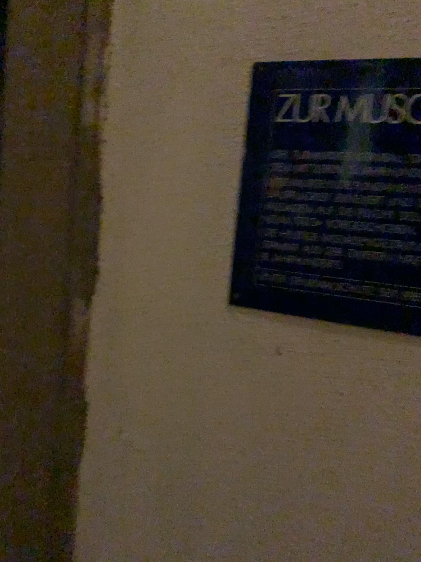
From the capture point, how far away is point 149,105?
1.93 feet

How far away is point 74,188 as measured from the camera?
65 cm

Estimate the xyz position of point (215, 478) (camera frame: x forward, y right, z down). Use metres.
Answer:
(0.59, 0.01, 0.26)

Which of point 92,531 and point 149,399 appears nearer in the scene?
point 149,399

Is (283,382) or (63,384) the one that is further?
(63,384)

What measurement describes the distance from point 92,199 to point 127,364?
0.22m

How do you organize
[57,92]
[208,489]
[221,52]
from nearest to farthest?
[221,52] < [208,489] < [57,92]

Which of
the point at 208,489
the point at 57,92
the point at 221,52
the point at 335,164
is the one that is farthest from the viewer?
the point at 57,92

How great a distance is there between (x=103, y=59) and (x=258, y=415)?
1.62 feet

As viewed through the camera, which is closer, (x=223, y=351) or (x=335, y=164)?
(x=335, y=164)

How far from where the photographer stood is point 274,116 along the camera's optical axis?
53cm

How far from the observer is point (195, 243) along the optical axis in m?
0.58

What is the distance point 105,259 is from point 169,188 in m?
0.13

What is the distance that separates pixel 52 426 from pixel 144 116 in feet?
1.51

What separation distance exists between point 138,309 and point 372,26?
16.6 inches

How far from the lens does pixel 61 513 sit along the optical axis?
0.68 metres

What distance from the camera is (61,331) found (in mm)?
703

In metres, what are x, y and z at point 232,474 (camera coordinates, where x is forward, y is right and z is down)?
(0.58, 0.03, 0.25)

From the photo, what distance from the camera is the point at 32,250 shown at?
2.31 ft

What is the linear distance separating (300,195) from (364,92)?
0.40ft

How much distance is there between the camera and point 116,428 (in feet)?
2.12

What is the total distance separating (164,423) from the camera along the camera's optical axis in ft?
2.01

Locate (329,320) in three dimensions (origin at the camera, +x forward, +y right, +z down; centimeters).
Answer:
(52, 13, 5)
